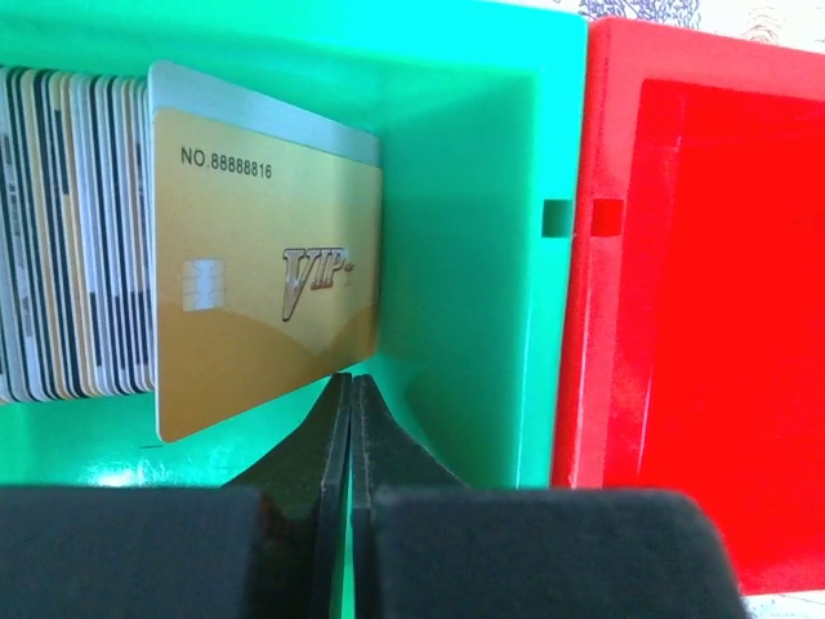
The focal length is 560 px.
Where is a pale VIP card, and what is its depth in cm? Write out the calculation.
Position in the image: (264, 170)
Edges: (264, 97), (271, 399)
Apparent size = sqrt((271 - 264)^2 + (399 - 97)^2) = 302 px
Real size ≈ 6.0 cm
Distance from the camera = focal length * real size / apparent size = 560 * 6.0 / 302 = 11.1 cm
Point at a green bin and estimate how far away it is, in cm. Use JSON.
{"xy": [455, 76], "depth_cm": 9.8}
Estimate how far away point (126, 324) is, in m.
0.09
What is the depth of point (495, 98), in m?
0.10
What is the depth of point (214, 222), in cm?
9.6
